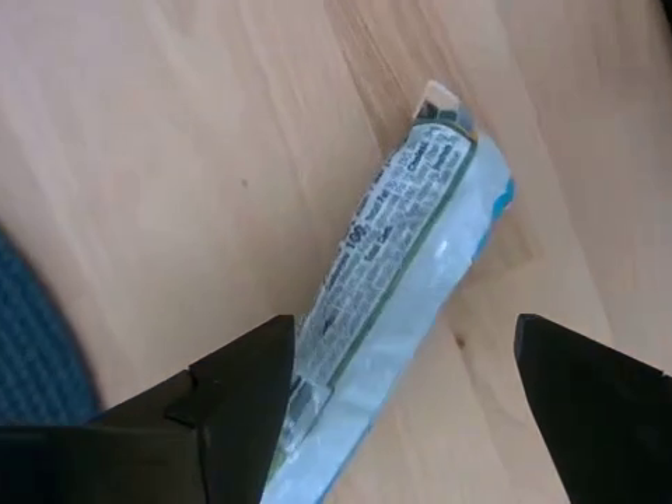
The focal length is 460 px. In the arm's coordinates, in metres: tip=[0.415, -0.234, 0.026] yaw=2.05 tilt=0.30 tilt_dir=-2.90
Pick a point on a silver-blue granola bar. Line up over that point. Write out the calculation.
Silver-blue granola bar: at (396, 266)
Spot straight below the gripper: (386, 328)
Error right in the image ~ 0.003 m
Error up in the image ~ 0.017 m
Image right, in the arm's axes = (cos(yaw), sin(yaw)) = (cos(2.05), sin(2.05)) = (-0.461, 0.887)
Image up, in the arm's axes = (-sin(yaw), cos(yaw)) = (-0.887, -0.461)
Move = error right * image right + error up * image up = 0.003 * (-0.461, 0.887) + 0.017 * (-0.887, -0.461) = (-0.016, -0.005) m
Target = tip + move = (0.415, -0.234) + (-0.016, -0.005) = (0.399, -0.239) m
Length of the move = sqrt((-0.016)**2 + (-0.005)**2) = 0.017 m
Lined up to begin with (within 0.02 m)? 0.017 < 0.02, so yes
